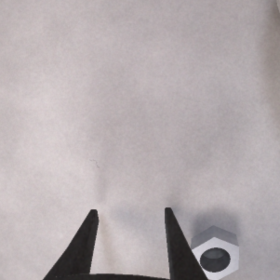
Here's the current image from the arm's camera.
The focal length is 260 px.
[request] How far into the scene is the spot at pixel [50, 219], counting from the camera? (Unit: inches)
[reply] ~6.2 in
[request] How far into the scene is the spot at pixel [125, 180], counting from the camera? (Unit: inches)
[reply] ~5.6 in
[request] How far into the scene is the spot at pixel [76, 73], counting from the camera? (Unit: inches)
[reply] ~5.4 in
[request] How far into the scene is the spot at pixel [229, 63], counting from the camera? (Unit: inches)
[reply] ~4.7 in
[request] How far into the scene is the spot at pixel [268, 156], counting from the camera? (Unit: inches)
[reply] ~4.8 in
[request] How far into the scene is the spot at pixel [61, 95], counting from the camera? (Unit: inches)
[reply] ~5.6 in
